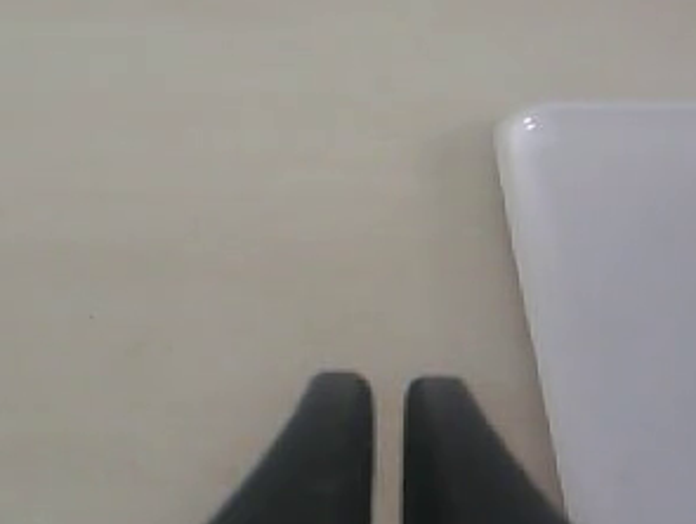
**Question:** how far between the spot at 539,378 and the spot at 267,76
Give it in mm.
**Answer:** 219 mm.

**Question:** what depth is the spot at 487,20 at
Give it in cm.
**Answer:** 57.3 cm.

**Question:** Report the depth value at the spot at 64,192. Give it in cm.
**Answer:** 45.7 cm.

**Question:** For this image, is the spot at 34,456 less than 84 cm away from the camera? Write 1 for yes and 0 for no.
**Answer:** 1

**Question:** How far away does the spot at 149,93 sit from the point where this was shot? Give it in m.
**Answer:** 0.517 m.

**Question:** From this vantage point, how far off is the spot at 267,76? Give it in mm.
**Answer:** 528 mm.

